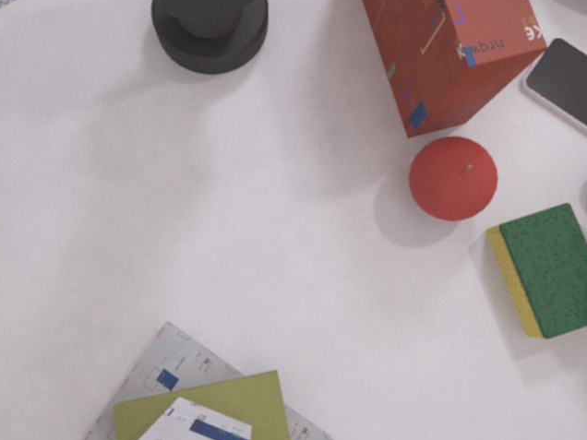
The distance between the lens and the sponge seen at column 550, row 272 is 520 millimetres.
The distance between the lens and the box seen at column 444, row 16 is 421 millimetres.
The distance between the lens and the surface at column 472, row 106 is 518 millimetres.
